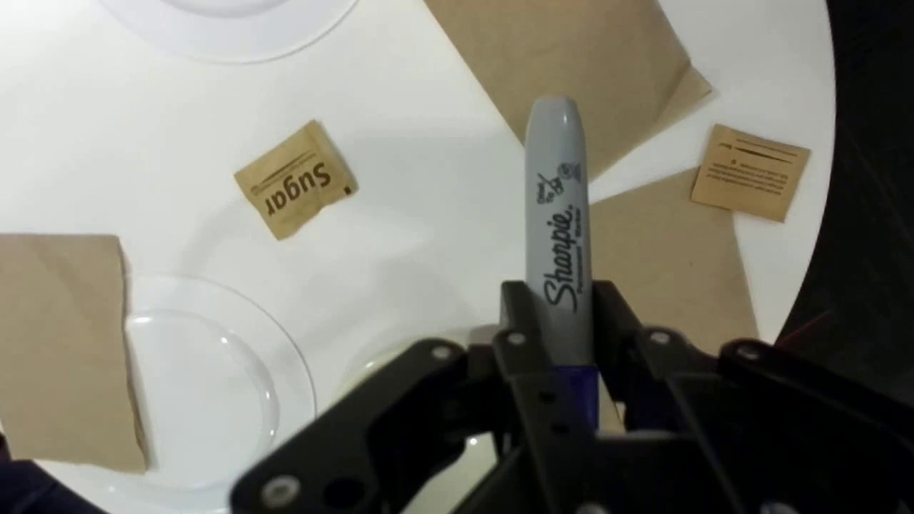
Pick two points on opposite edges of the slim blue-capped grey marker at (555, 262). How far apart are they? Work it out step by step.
Actual size ≈ 2.1 cm
Edges: (526, 264), (589, 261)
Size in the image = √((589 - 526)² + (264 - 261)²) = 63 px
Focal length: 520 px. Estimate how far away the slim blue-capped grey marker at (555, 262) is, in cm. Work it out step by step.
Depth = focal length × actual size / size in the image = 520 × 2.1 / 63 = 17.3 cm
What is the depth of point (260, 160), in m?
0.320
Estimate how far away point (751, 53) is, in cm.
30.5
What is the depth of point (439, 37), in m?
0.302
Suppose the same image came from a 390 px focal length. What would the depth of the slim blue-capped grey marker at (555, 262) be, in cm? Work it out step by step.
Depth = focal length × actual size / size in the image = 390 × 2.1 / 63 = 13.0 cm
